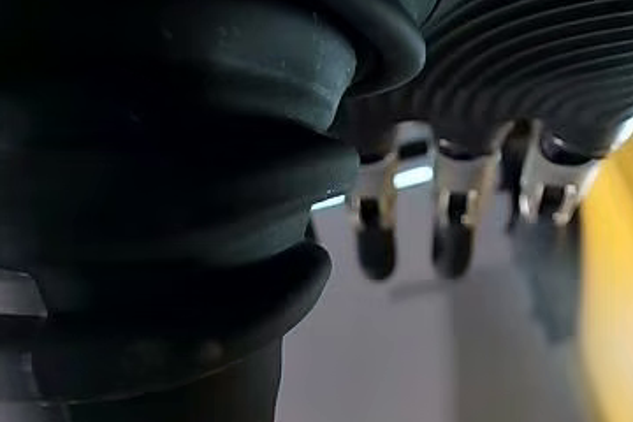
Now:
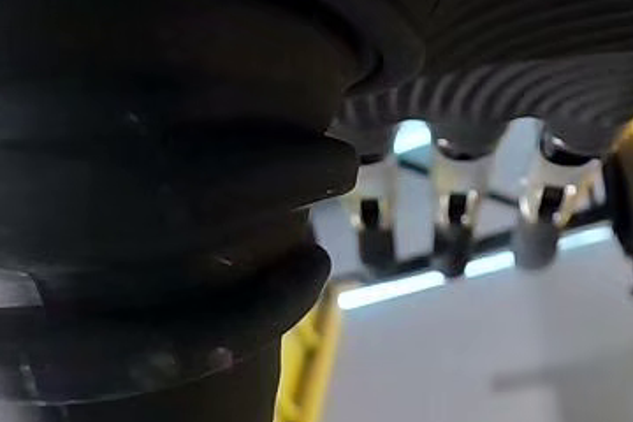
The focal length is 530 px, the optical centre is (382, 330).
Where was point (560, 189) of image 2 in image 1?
on the gripper
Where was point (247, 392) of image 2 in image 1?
on the gripper
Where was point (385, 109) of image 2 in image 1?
on the gripper
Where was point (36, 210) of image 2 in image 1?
on the gripper
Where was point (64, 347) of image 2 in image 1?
on the gripper
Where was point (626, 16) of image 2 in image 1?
on the gripper
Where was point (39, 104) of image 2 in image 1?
on the gripper
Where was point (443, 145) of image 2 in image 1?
on the gripper
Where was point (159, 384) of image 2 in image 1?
on the gripper
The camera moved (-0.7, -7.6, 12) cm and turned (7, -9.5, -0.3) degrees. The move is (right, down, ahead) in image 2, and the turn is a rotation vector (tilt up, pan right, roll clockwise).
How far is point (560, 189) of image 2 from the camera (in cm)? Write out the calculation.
Match in image 1: it moves with the camera, so can't triangulate
Depth ~ 16.0 cm
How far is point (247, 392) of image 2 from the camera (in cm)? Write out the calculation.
Match in image 1: it moves with the camera, so can't triangulate
Depth ~ 7.5 cm
